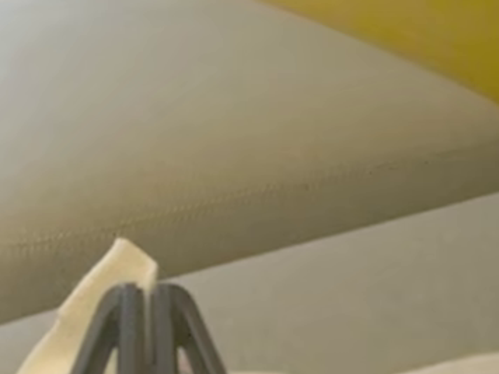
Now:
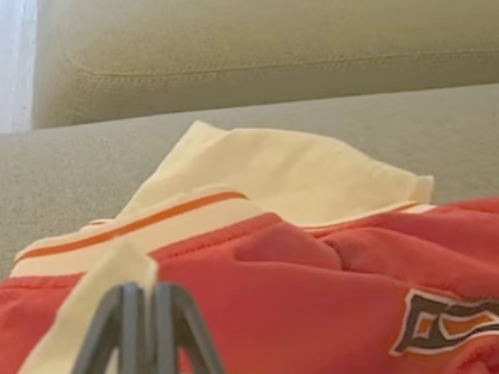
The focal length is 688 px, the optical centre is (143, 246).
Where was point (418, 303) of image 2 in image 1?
out of view
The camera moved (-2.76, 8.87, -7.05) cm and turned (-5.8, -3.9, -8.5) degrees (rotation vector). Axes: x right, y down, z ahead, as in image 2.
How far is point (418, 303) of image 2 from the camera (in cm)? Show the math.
Same point in image 1: out of view, so can't triangulate
Estimated depth ~ 22.9 cm
